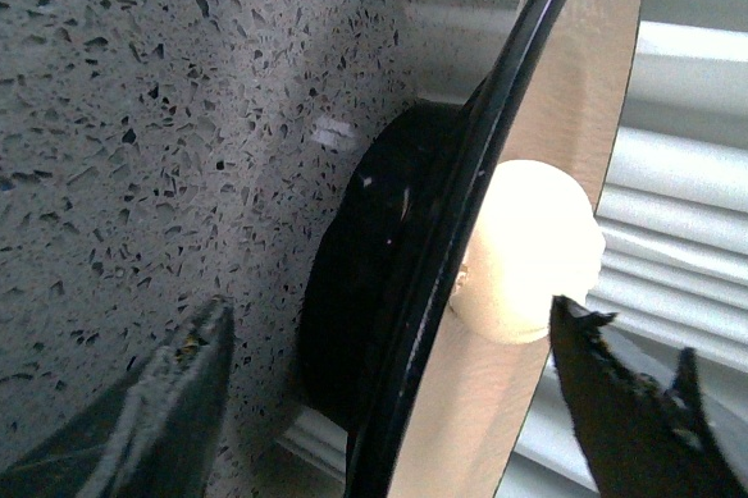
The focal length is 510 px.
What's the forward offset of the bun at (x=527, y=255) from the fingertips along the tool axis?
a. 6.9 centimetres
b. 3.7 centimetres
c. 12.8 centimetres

b

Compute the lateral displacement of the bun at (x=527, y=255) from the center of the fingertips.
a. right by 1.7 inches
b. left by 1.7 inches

a

